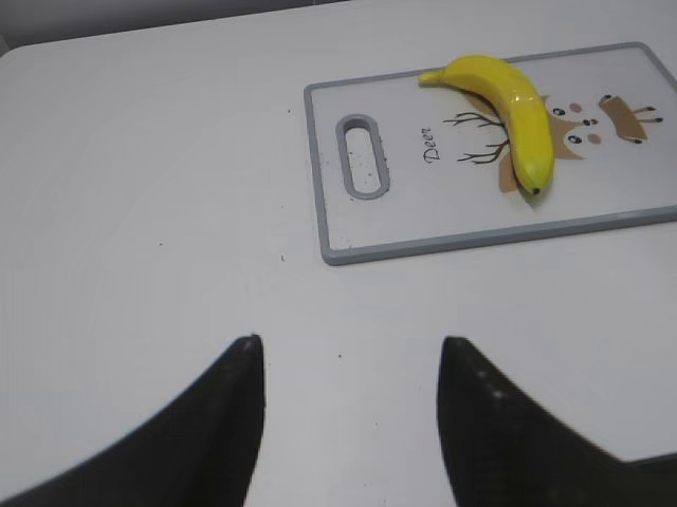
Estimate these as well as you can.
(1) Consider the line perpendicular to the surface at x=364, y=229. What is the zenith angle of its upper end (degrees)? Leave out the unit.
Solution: 2
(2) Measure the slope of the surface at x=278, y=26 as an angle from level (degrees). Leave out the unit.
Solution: 0
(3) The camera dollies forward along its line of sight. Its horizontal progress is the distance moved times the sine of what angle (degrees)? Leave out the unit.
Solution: 35
